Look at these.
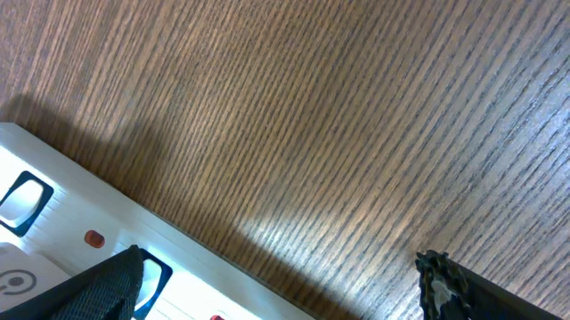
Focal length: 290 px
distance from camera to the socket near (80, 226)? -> About 10.4 cm.
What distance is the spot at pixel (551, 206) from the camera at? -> About 9.2 cm.
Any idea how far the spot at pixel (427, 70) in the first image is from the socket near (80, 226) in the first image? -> About 13.3 cm.
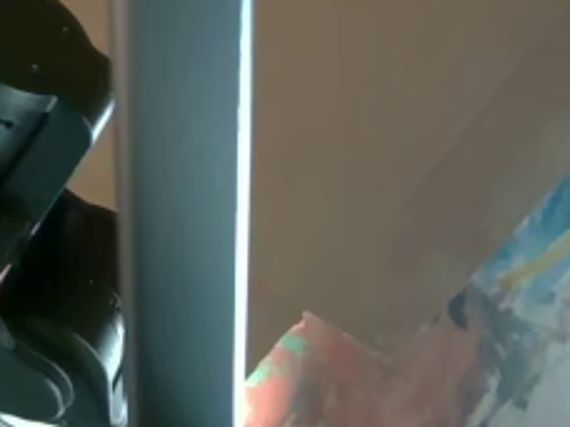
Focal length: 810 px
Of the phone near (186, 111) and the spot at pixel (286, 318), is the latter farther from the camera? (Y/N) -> Y.
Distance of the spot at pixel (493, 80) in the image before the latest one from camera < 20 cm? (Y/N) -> Y.
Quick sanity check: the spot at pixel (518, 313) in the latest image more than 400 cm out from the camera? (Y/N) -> N.
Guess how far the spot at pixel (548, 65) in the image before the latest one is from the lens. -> About 8.8 cm.
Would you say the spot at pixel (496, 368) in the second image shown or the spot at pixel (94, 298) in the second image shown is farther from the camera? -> The spot at pixel (496, 368) in the second image shown.
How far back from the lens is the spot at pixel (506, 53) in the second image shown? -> About 95.3 cm.
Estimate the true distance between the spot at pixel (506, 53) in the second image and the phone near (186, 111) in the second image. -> About 95.0 cm.
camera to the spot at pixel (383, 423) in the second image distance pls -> About 291.7 cm.
